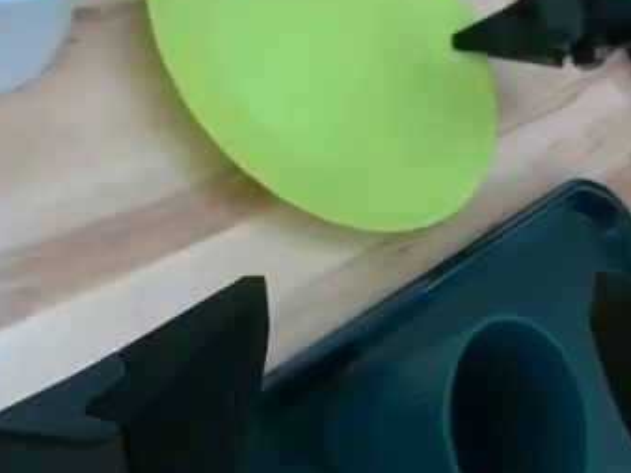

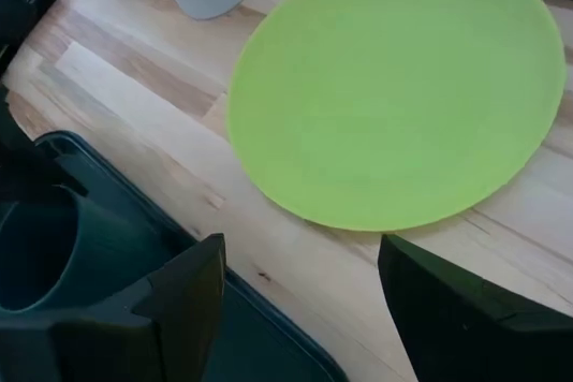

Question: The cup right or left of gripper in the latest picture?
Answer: left

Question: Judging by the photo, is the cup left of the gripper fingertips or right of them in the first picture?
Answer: right

